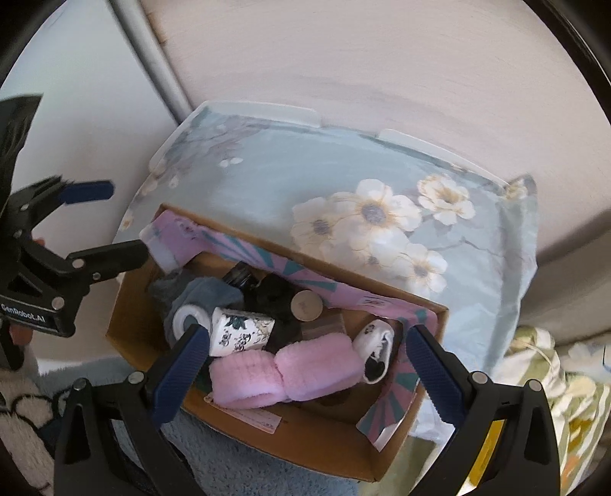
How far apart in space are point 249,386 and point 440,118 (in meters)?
0.374

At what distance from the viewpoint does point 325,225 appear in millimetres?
290

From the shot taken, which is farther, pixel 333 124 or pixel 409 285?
pixel 333 124

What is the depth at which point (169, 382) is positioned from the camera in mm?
66

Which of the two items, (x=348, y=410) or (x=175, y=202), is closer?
(x=348, y=410)

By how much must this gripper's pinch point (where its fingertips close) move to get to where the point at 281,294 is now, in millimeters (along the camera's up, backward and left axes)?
(-3, -111, 25)

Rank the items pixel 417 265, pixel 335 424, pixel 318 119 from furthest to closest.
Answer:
pixel 318 119 > pixel 417 265 > pixel 335 424

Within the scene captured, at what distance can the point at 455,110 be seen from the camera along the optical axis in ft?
0.682

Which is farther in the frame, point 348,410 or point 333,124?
point 333,124

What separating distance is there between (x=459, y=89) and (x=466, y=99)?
15 millimetres

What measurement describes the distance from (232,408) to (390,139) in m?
0.398

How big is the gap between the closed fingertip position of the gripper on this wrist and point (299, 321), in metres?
0.112

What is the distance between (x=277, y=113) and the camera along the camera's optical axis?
0.366 metres

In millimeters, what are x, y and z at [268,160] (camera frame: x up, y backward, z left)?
(142, -329, 54)

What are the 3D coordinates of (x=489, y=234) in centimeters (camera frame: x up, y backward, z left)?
(3.4, -28.1, -28.9)

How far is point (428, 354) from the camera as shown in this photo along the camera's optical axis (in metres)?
0.084

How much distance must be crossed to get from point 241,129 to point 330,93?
0.163 metres

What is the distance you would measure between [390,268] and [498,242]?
20.0 centimetres

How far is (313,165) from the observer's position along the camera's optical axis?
32.7 centimetres

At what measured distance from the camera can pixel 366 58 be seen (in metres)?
0.226

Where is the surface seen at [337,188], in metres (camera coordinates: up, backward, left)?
(0.092, -0.312, -0.046)

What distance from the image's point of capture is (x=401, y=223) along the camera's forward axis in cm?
29.6

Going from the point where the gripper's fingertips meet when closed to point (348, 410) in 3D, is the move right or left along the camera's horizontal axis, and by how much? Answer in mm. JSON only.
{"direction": "right", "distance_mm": 50}

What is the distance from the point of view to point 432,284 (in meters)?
0.267

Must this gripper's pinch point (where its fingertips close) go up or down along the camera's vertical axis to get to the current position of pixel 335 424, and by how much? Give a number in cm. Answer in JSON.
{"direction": "down", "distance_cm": 14.9}

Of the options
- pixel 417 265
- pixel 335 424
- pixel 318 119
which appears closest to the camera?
pixel 335 424

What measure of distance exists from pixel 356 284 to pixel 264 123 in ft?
1.079
